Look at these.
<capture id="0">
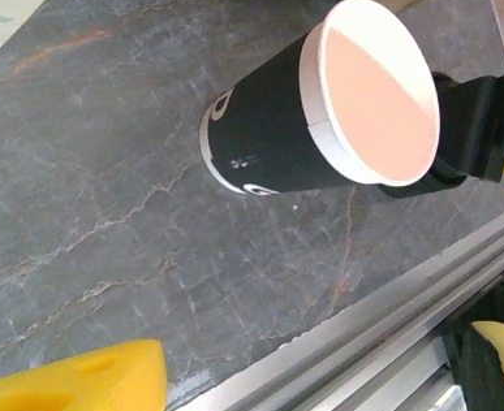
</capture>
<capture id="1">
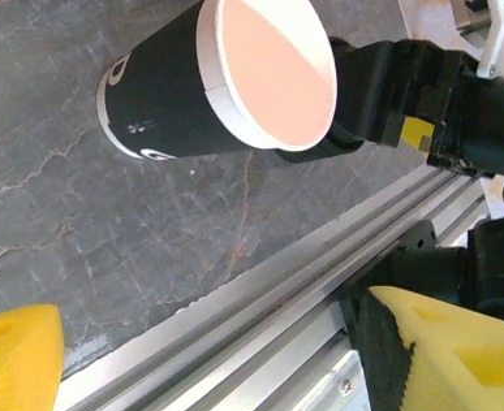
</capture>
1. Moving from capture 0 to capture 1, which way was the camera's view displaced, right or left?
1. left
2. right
2. right
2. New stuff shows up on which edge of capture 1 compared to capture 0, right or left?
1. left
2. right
2. right
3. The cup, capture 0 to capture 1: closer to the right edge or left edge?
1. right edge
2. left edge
2. left edge
